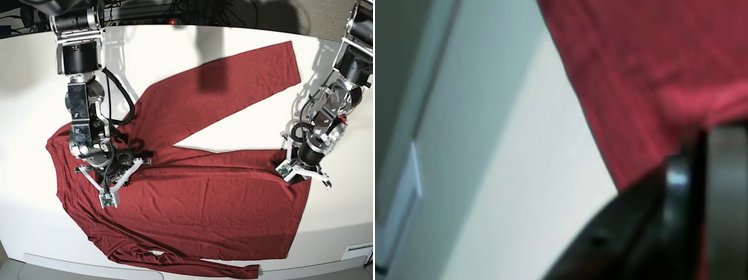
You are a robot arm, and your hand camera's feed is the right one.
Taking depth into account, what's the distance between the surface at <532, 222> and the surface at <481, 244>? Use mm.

78 millimeters

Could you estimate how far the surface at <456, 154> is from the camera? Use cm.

45.9 centimeters

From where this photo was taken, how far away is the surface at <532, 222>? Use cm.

31.6 centimeters

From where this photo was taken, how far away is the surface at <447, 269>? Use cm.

44.0 centimeters

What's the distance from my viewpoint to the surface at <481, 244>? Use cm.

38.1 centimeters

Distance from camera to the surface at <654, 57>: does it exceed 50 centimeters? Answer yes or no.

No

